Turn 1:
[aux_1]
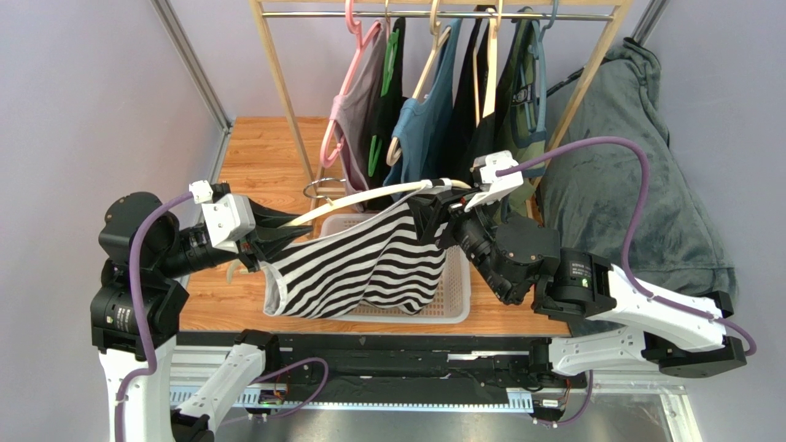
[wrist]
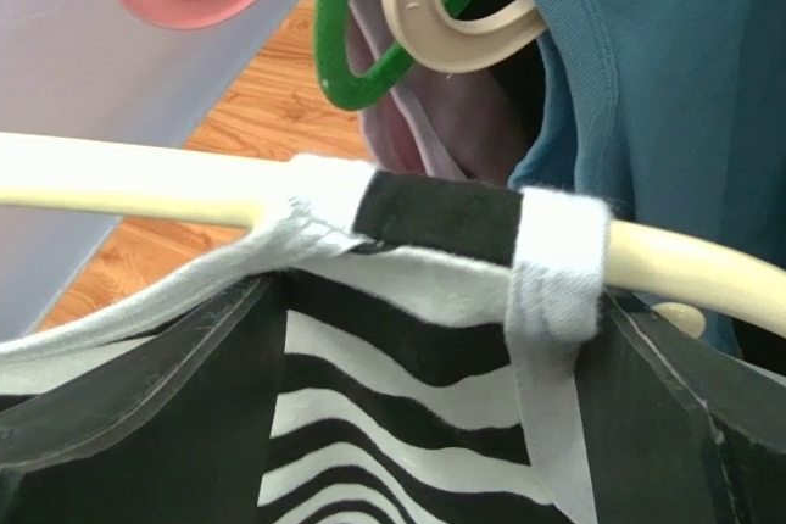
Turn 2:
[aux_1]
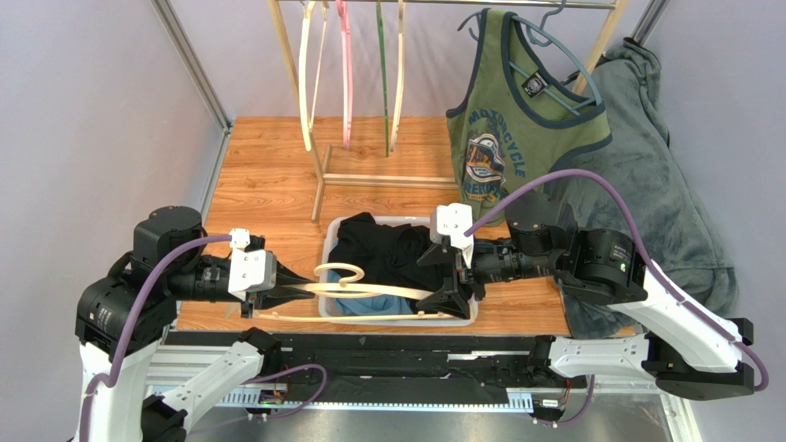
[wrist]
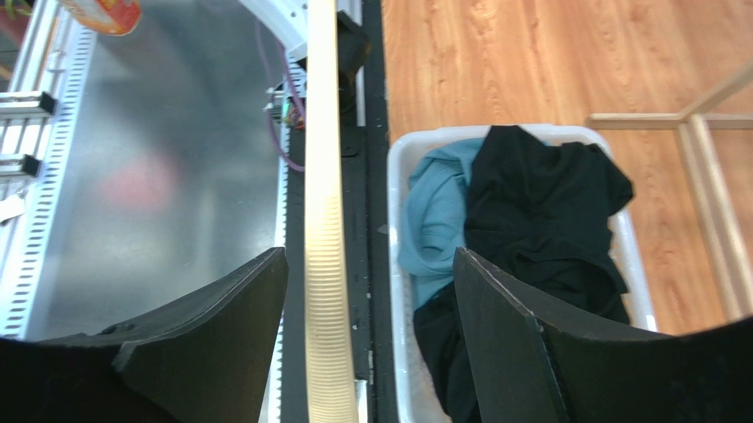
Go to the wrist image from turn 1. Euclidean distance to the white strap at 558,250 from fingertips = 3.7 cm
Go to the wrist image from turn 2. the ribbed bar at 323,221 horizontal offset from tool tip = 1.7 cm to the left
